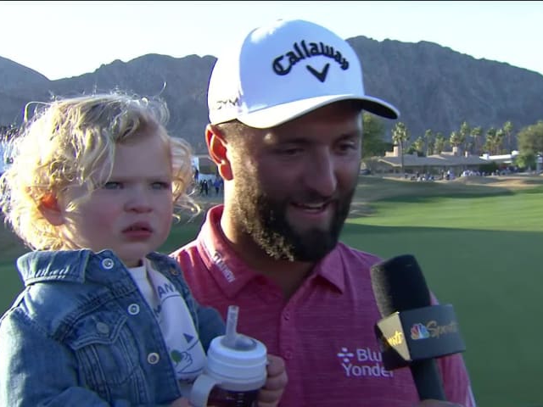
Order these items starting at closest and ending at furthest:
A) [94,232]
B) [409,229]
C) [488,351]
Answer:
[94,232] → [488,351] → [409,229]

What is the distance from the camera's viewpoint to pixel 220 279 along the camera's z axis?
8.12 ft

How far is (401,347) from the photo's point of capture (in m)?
1.81

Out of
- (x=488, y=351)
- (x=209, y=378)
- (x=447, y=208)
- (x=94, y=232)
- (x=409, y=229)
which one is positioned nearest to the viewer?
(x=209, y=378)

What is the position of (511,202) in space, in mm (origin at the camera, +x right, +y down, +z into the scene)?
(11216, -60, 33356)

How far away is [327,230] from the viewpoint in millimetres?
2259

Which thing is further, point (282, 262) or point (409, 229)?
point (409, 229)

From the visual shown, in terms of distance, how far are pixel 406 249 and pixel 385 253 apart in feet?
1.49

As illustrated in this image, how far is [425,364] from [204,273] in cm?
99

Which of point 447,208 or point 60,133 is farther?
point 447,208

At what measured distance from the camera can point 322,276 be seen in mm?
2409

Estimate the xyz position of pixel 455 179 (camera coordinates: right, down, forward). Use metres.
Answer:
(17.30, -2.28, 67.34)

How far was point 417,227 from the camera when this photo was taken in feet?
61.7

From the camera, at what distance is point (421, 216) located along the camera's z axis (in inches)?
1101

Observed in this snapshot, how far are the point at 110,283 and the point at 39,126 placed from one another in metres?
0.64

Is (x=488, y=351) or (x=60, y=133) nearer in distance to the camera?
(x=60, y=133)

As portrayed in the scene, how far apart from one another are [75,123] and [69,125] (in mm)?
25

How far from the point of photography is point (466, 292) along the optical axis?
357 inches

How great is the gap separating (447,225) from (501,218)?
435 centimetres

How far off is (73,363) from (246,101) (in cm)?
95

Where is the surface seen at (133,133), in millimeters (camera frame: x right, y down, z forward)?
(-427, -217, 2256)

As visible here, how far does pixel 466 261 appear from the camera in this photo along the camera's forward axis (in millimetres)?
10951

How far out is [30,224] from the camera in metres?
2.33
